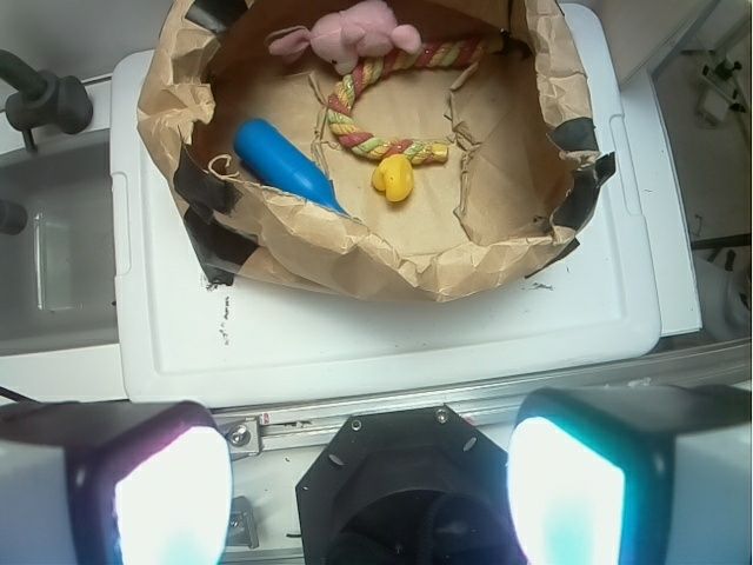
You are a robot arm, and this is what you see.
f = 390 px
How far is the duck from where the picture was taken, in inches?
approximately 11.2 inches
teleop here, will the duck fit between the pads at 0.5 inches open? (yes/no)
no
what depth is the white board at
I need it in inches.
approximately 11.9 inches
